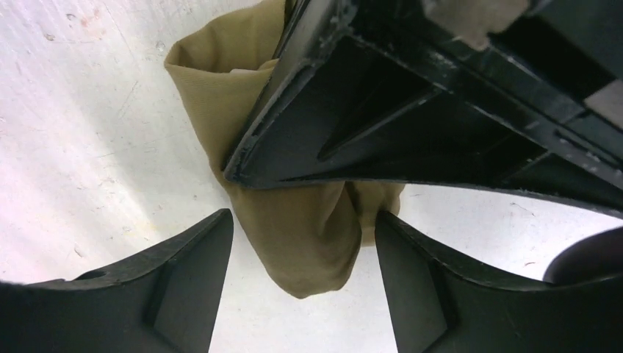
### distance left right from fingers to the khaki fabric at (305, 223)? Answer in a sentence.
The arm's lateral step to align the jaws with the khaki fabric at (305, 223) is 0.2 centimetres right.

